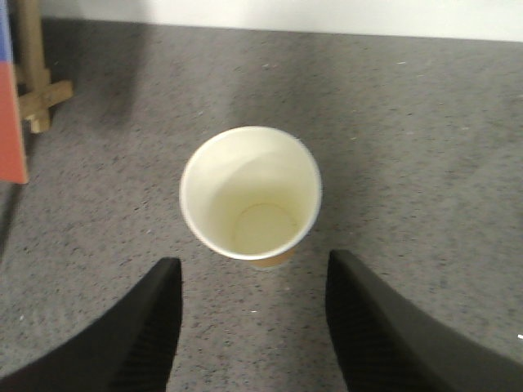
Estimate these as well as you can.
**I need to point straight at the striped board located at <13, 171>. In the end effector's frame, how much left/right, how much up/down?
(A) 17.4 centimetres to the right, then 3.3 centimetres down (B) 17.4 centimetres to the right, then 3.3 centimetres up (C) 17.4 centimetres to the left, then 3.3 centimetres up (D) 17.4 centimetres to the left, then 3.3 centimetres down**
(D)

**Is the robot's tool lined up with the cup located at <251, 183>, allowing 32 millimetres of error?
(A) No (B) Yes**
(A)

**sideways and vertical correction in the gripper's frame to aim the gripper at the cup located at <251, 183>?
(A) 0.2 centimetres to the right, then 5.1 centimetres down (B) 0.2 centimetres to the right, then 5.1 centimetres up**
(A)

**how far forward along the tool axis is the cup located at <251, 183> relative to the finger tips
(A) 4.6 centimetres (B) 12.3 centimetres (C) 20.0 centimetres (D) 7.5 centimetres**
(C)

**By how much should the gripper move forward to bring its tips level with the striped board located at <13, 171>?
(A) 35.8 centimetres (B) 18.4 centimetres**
(B)

